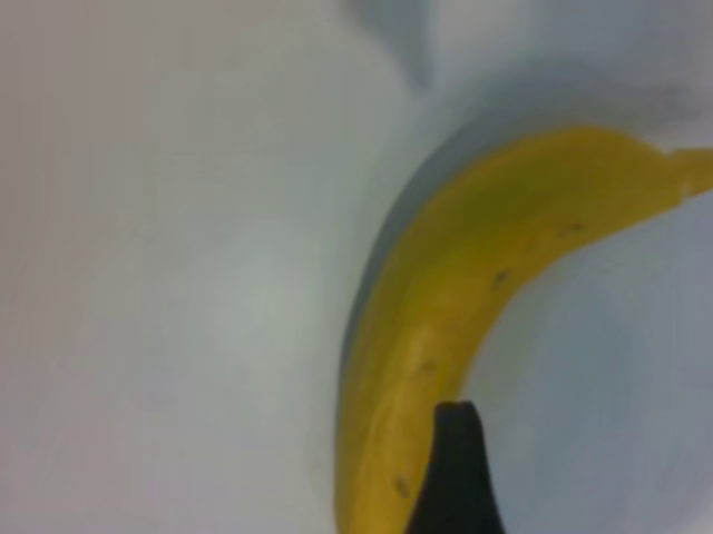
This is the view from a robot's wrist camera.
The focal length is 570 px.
Query: How far off is the spot at pixel (18, 286) from whoever took this picture?
Result: Approximately 20.1 cm.
Query: How far off is the spot at pixel (26, 217) from whoever took this picture?
Result: Approximately 19.5 cm.
Query: How far off is the spot at pixel (1, 152) from whoever took this picture?
Result: Approximately 18.9 cm.
Query: How far off is the spot at pixel (0, 307) from whoever took this picture?
Result: Approximately 20.3 cm.
Query: How far off is the spot at pixel (615, 29) from whoever took this picture?
Result: Approximately 19.7 cm.
